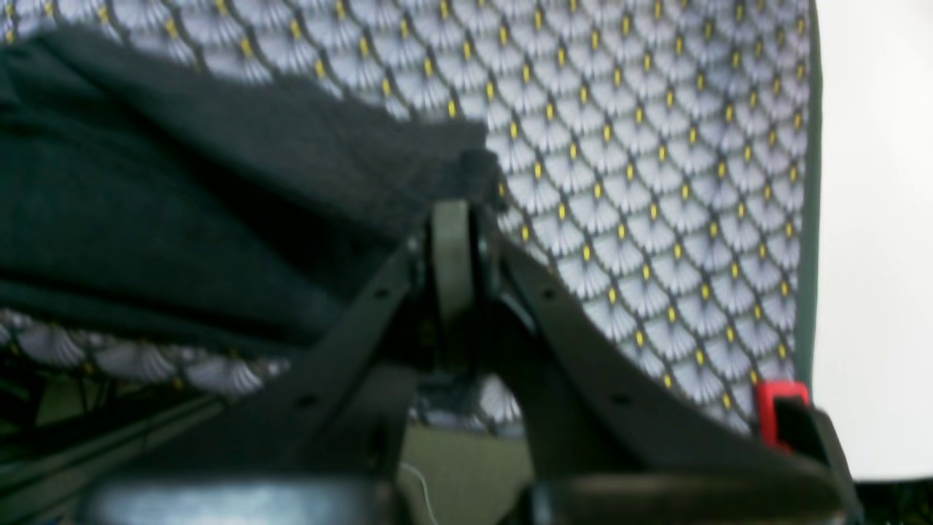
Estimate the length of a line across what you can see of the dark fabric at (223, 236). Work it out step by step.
True size: about 13.2 cm
Endpoints: (201, 343), (255, 87)
Apparent size = sqrt((255 - 201)^2 + (343 - 87)^2) = 262 px
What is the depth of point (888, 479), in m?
0.251
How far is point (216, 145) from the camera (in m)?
0.176
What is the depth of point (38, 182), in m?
0.174
